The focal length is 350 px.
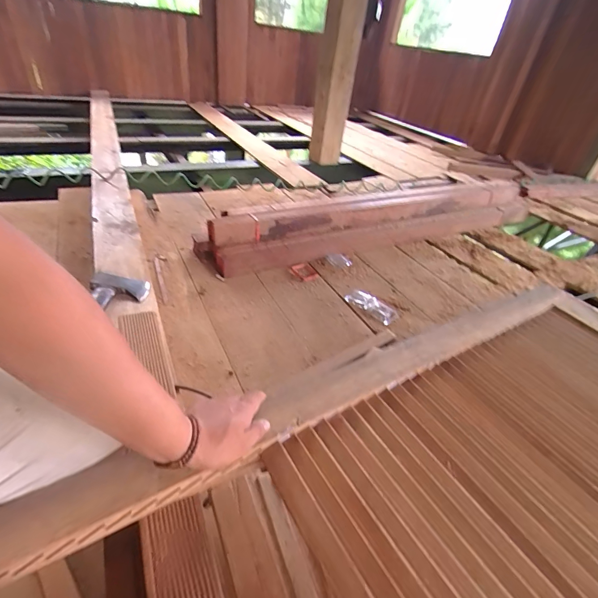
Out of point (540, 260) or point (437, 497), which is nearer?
point (437, 497)

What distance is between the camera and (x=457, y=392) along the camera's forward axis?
1.924 feet

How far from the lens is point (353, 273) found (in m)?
1.152

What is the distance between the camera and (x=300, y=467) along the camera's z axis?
17.21 inches

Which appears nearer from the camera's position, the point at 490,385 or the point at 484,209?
the point at 490,385

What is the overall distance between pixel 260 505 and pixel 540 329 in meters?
0.682

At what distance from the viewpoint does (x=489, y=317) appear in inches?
30.13

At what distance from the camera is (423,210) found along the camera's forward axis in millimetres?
1391

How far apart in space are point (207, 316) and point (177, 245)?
15.35 inches

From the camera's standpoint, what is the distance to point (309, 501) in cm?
40.4

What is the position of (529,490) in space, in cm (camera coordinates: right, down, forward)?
(30.7, 25.5, 46.7)

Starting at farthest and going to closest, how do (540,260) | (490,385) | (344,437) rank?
(540,260) → (490,385) → (344,437)

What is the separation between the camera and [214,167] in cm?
196.8

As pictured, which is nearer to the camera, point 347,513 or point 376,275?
point 347,513

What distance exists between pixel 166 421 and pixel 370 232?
1.079 metres

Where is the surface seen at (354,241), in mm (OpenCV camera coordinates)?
(197, -203, 1247)

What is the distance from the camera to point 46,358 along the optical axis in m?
0.286

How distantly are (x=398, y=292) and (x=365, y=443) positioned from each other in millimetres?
684

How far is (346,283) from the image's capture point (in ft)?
3.660

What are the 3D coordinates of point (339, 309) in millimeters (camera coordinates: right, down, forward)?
(112, 29, 983)

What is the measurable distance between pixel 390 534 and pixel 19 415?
1.341 feet

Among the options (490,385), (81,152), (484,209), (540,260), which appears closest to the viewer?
(490,385)

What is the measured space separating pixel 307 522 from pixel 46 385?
302 mm
